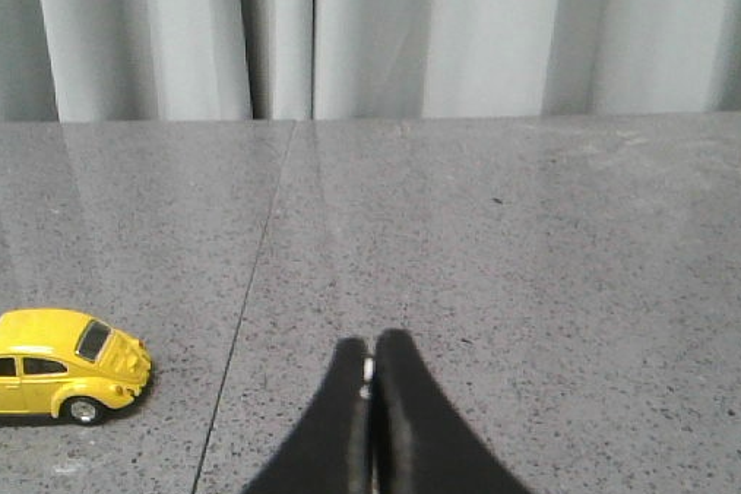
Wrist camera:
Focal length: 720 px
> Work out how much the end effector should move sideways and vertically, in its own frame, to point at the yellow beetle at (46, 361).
Move 14.8 centimetres left and 11.4 centimetres down.
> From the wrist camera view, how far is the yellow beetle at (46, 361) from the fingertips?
Around 25.8 centimetres to the yellow beetle at (46, 361).
